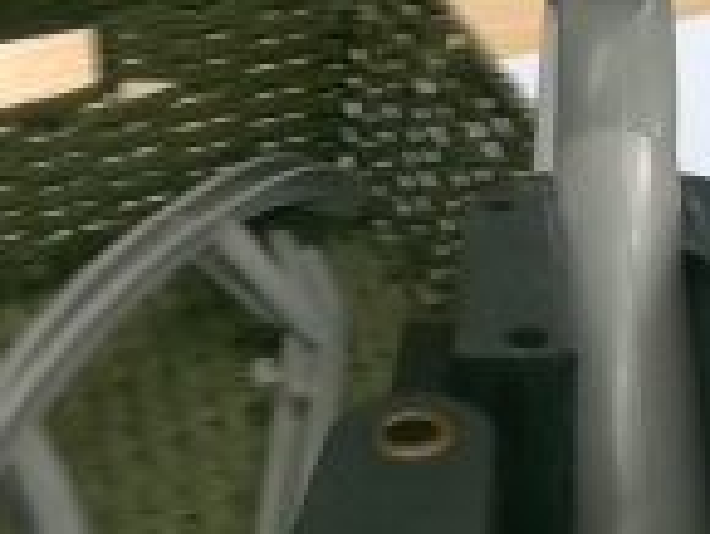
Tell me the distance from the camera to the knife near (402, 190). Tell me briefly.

There isn't a knife in this view.

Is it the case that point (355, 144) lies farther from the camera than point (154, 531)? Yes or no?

yes

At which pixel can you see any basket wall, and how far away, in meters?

(198, 31), 0.344 m

